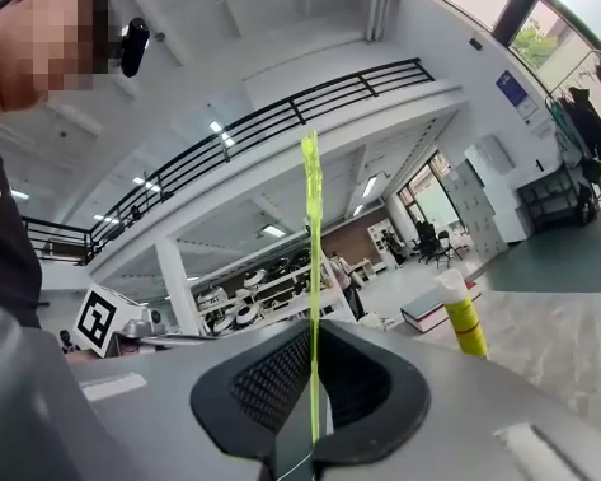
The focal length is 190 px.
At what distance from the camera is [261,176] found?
2.403 meters

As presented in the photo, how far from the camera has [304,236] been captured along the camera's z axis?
2.539 m

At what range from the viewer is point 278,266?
2553 millimetres

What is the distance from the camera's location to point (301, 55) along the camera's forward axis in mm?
2887

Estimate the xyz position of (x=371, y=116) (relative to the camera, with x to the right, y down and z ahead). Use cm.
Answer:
(96.7, -171.0, 223.4)

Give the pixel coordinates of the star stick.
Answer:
(315, 285)

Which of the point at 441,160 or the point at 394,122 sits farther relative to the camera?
the point at 441,160

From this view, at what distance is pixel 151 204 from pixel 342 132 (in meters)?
3.648

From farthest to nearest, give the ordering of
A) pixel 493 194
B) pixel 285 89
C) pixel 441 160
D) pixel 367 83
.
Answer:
pixel 441 160
pixel 285 89
pixel 367 83
pixel 493 194

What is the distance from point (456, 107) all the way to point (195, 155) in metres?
4.498

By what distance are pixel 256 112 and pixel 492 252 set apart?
15.646 ft

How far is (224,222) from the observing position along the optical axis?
12.264 ft

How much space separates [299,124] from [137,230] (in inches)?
119.75

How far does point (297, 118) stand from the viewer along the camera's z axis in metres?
2.675

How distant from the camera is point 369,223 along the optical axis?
6017mm

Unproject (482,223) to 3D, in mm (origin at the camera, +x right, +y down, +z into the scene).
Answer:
(3207, -255, 2565)

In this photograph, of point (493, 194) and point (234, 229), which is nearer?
point (493, 194)

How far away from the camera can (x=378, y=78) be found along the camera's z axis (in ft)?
8.211
